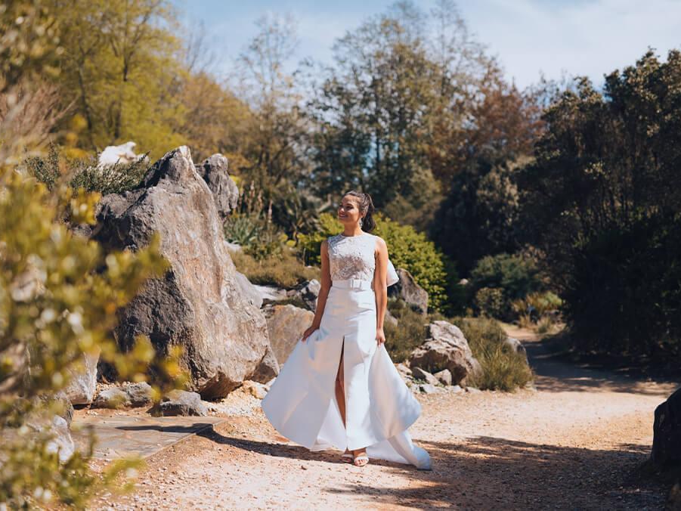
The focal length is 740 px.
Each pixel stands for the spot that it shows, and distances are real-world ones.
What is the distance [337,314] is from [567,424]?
4.13 meters

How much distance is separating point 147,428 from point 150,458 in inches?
32.5

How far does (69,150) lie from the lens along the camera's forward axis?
2.50 m

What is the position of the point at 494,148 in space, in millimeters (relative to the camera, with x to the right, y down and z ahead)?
(6536, -4533, 31245)

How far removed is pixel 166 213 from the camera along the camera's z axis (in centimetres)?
739

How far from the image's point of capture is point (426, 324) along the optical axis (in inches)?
462

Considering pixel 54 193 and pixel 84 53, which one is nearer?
pixel 54 193

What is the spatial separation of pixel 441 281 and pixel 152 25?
46.4 feet

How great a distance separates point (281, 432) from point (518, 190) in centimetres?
1136

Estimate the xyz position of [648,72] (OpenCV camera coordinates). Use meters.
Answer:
(5.62, -3.33, 13.41)

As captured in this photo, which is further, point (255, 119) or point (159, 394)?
point (255, 119)

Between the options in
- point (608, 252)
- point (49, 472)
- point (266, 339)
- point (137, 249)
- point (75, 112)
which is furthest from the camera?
point (75, 112)

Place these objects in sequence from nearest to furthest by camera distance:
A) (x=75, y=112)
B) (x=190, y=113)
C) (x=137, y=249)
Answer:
(x=137, y=249) → (x=75, y=112) → (x=190, y=113)

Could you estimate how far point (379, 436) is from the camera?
19.7 feet

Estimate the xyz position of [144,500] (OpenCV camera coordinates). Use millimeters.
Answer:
(-1188, 1489, 4487)

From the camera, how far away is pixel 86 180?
8.22 m

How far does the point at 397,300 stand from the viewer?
12924 mm

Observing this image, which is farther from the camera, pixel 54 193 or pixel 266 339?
pixel 266 339

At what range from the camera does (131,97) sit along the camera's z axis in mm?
24368

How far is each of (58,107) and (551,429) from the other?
19.6 m

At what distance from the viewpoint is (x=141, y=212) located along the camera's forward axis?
283 inches

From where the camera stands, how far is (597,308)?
1362 cm

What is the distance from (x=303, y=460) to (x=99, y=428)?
1.63 m
